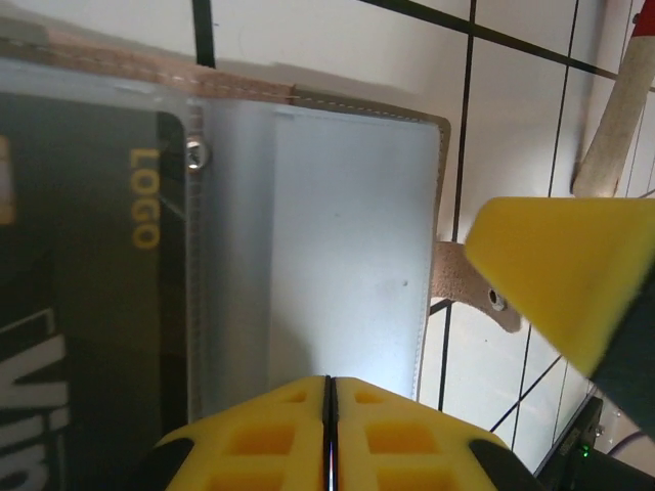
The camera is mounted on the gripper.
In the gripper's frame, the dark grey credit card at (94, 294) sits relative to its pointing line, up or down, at 0.039 m up.
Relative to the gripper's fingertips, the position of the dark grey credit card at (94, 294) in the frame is higher.
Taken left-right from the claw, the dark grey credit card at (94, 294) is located 0.036 m left.
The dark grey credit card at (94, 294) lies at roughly 0.060 m from the camera.
